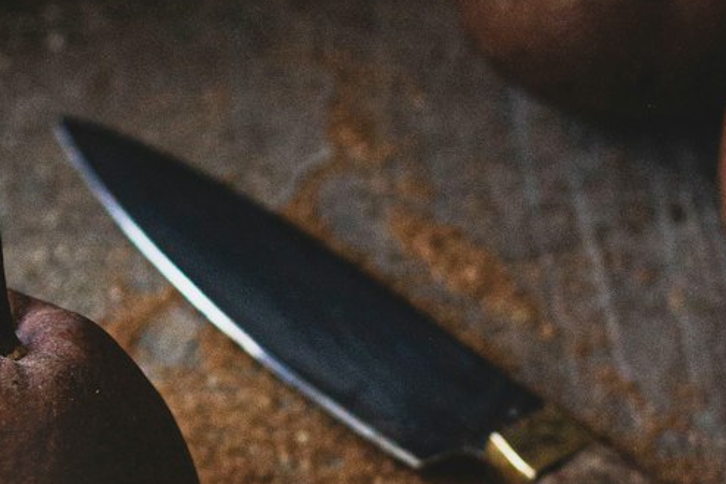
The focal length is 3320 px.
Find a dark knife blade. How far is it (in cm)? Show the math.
Position in the image: (299, 306)
Opposite edges: (56, 130), (488, 434)
Size in pixels = √((488 − 56)² + (434 − 130)²) = 528 px
Actual size ≈ 8.2 cm
Depth = focal length × actual size ÷ size in pixels = 3320 × 8.2 ÷ 528 = 51.6 cm
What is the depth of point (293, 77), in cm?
57.5
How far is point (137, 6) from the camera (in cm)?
59.1
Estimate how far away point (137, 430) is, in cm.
43.6
